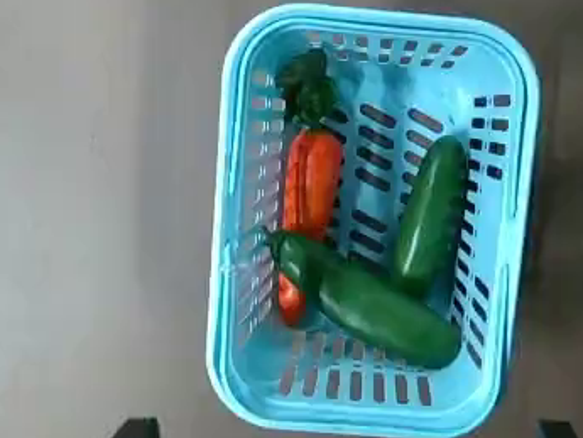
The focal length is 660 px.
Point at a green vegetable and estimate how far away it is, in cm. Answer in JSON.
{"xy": [384, 318], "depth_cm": 50.0}
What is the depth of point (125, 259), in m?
0.570
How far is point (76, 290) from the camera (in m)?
0.573
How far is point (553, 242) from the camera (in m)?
0.578
